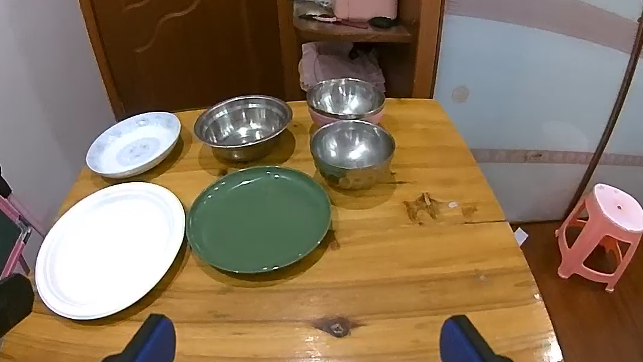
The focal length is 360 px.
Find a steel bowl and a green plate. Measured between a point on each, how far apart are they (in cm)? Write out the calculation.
Steel bowl: at (353, 153), depth ≈ 48.4 cm
Green plate: at (258, 219), depth ≈ 44.1 cm
Gap in the image plane ≈ 15.2 cm
Depth gap = 48.4 - 44.1 = 4.3 cm
Total distance = √(gap in the image plane² + depth gap²) = √(15.2² + 4.3²) = 15.8 cm
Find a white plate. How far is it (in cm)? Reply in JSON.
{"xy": [107, 252], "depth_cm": 42.4}
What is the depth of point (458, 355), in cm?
10.0
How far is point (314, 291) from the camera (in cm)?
37.5
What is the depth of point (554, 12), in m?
0.68
